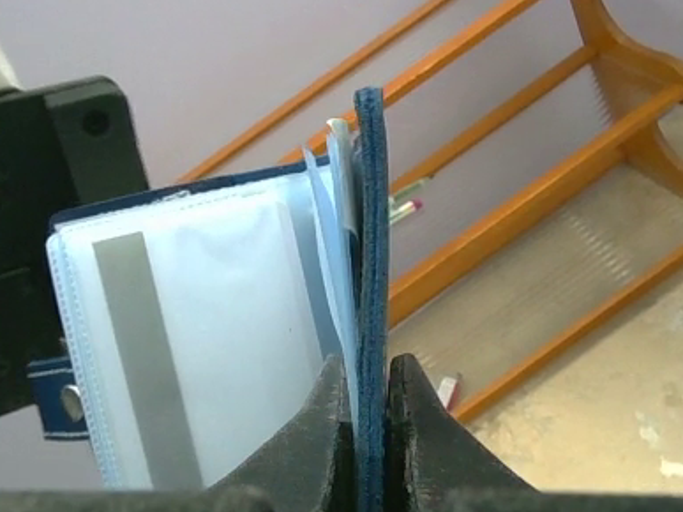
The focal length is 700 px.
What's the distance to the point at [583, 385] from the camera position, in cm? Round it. 62 centimetres
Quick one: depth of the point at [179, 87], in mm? 609 millimetres
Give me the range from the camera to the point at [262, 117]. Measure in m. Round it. 0.65 metres
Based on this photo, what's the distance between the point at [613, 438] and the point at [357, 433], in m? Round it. 0.54 metres
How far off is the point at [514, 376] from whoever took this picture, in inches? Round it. 25 inches
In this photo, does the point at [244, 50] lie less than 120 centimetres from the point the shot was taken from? yes
